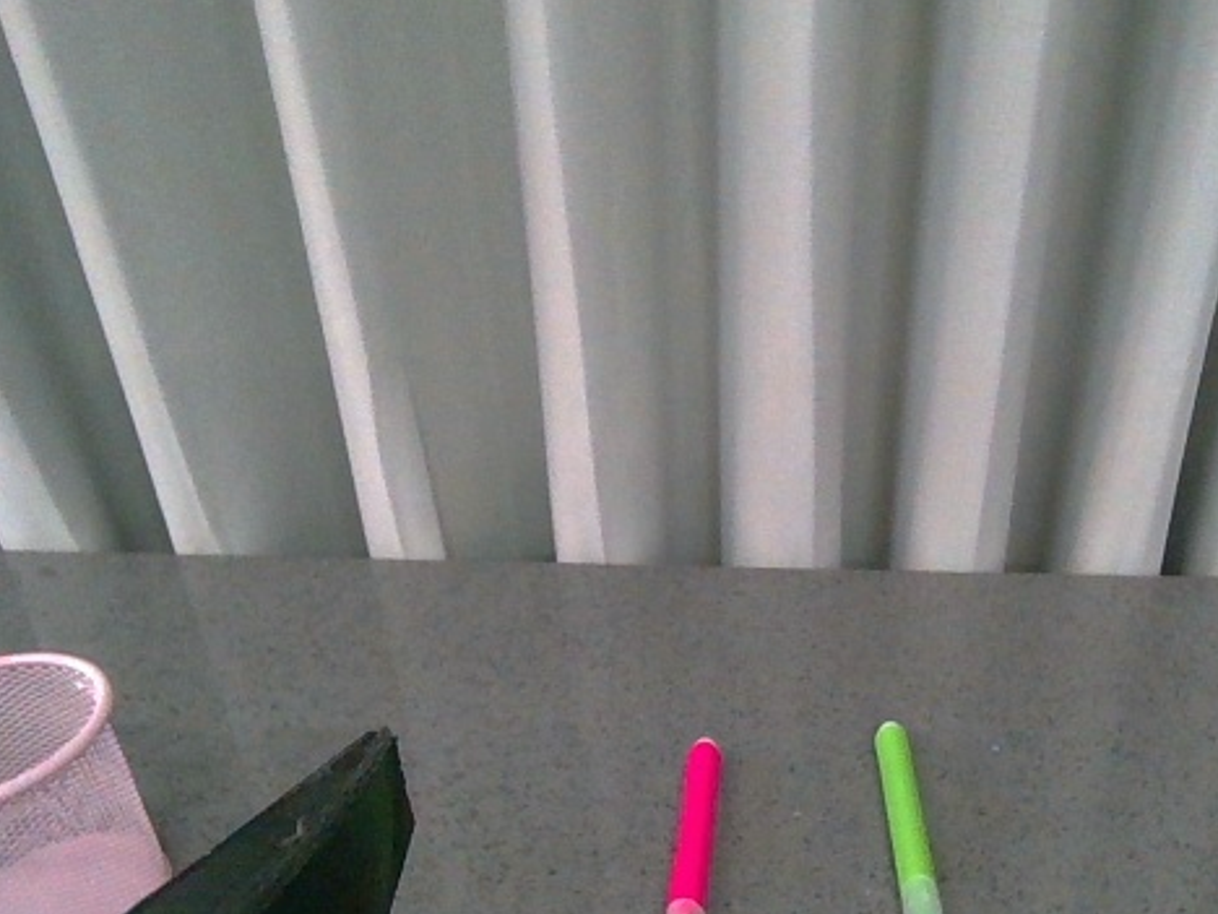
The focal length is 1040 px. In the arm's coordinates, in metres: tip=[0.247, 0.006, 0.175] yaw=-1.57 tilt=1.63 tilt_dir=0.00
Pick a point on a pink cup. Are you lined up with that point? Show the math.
Pink cup: pixel (14, 821)
Going straight down, the gripper lands: below the image
Offset right in the image ≈ -0.248 m
Offset up in the image ≈ 0.179 m
Image right, in the arm's axes = (cos(yaw), sin(yaw)) = (cos(-1.57), sin(-1.57)) = (0.001, -1.000)
Image up, in the arm's axes = (-sin(yaw), cos(yaw)) = (1.000, 0.001)
Move = offset right × image right + offset up × image up = -0.248 × (0.001, -1.000) + 0.179 × (1.000, 0.001) = (0.179, 0.248) m
Target = tip + move = (0.247, 0.006) + (0.179, 0.248) = (0.426, 0.254) m
Length of the move = √(0.179² + 0.248²) = 0.306 m
Lined up (within 0.02 m)? 0.306 ≥ 0.02, so no
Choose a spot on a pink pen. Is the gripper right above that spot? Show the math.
Pink pen: pixel (688, 863)
Going straight down, the gripper lands: below the image
Offset right in the image ≈ -0.032 m
Offset up in the image ≈ 0.240 m
Image right, in the arm's axes = (cos(yaw), sin(yaw)) = (cos(-1.57), sin(-1.57)) = (0.001, -1.000)
Image up, in the arm's axes = (-sin(yaw), cos(yaw)) = (1.000, 0.001)
Move = offset right × image right + offset up × image up = -0.032 × (0.001, -1.000) + 0.240 × (1.000, 0.001) = (0.240, 0.032) m
Target = tip + move = (0.247, 0.006) + (0.240, 0.032) = (0.487, 0.038) m
Length of the move = √(0.240² + 0.032²) = 0.242 m
Lined up (within 0.02 m)? 0.242 ≥ 0.02, so no
